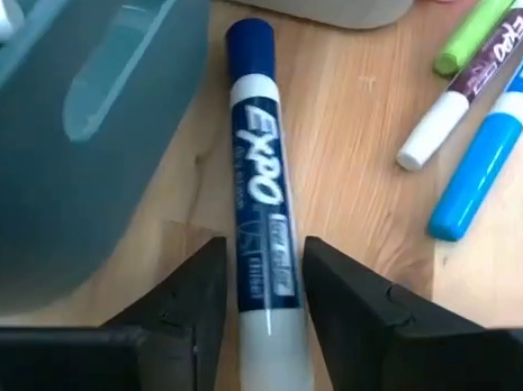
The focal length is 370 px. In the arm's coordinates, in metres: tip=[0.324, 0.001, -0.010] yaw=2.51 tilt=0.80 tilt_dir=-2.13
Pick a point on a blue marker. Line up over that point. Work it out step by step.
Blue marker: at (255, 200)
Spot straight below the gripper: (267, 255)
Offset right in the image: about -0.002 m
Offset up in the image: about 0.012 m
Image right, in the arm's axes = (cos(yaw), sin(yaw)) = (cos(2.51), sin(2.51)) = (-0.807, 0.590)
Image up, in the arm's axes = (-sin(yaw), cos(yaw)) = (-0.590, -0.807)
Move = offset right * image right + offset up * image up = -0.002 * (-0.807, 0.590) + 0.012 * (-0.590, -0.807) = (-0.005, -0.011) m
New position = tip + move = (0.324, 0.001) + (-0.005, -0.011) = (0.319, -0.010) m
Length of the move = sqrt((-0.005)^2 + (-0.011)^2) = 0.012 m
Lined up to begin with (within 0.02 m)? 0.012 < 0.02, so yes
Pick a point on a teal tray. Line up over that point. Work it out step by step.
Teal tray: at (19, 133)
Spot straight below the gripper: (267, 255)
Offset right in the image: about -0.044 m
Offset up in the image: about 0.008 m
Image right, in the arm's axes = (cos(yaw), sin(yaw)) = (cos(2.51), sin(2.51)) = (-0.807, 0.590)
Image up, in the arm's axes = (-sin(yaw), cos(yaw)) = (-0.590, -0.807)
Move = offset right * image right + offset up * image up = -0.044 * (-0.807, 0.590) + 0.008 * (-0.590, -0.807) = (0.031, -0.032) m
New position = tip + move = (0.324, 0.001) + (0.031, -0.032) = (0.355, -0.031) m
Length of the move = sqrt(0.031^2 + (-0.032)^2) = 0.045 m
Lined up to begin with (within 0.02 m)? 0.045 >= 0.02, so no
